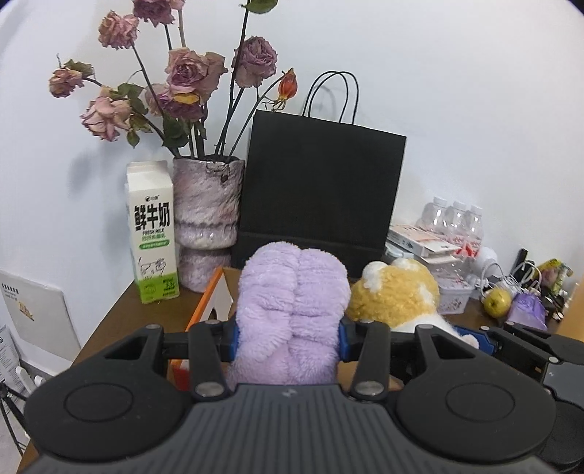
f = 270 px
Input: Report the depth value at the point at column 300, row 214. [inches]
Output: Around 17.1 inches.
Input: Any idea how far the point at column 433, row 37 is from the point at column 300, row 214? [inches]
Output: Around 19.8 inches.
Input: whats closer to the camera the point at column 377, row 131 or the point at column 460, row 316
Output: The point at column 377, row 131.
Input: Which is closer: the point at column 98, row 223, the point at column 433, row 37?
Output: The point at column 433, row 37.
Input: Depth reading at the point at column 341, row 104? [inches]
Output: Around 18.5 inches.
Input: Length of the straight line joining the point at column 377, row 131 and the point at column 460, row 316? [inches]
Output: Around 16.4 inches.
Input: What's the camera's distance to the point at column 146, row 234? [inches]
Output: Around 14.7 inches.
